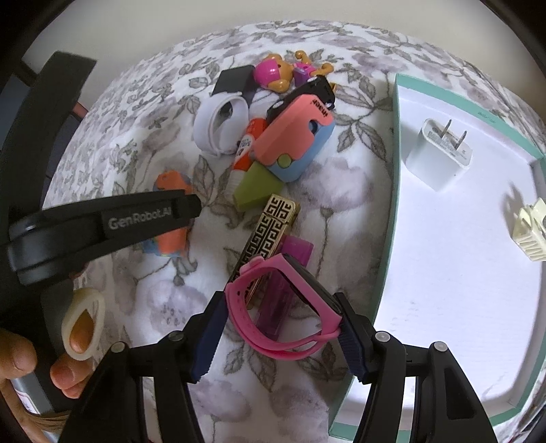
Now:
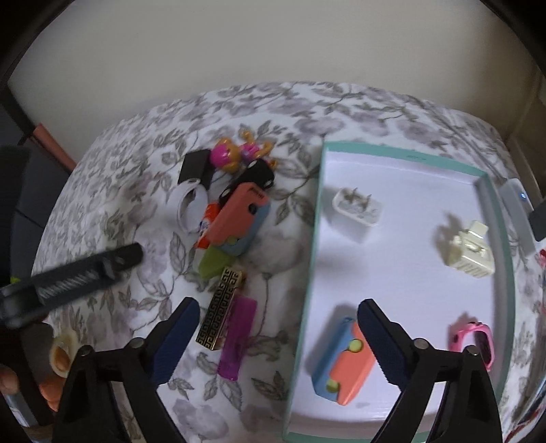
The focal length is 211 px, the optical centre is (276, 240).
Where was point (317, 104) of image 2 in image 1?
[374, 44]
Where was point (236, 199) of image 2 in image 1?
[295, 109]
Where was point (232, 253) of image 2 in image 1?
[282, 178]
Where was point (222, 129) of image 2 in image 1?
[264, 54]
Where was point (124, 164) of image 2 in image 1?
[143, 95]
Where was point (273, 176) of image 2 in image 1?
[333, 98]
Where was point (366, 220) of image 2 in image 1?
[458, 160]
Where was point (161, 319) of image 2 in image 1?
[174, 264]
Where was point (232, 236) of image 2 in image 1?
[286, 155]
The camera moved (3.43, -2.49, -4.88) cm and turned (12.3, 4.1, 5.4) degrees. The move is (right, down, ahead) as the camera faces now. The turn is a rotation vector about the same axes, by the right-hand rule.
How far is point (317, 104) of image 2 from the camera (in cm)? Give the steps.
In image 1: (374, 44)
Lens distortion: too large to triangulate
Depth ≈ 29.3 cm
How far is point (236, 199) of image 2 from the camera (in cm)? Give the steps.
In image 1: (295, 109)
Lens distortion: too large to triangulate
Depth ≈ 19.7 cm
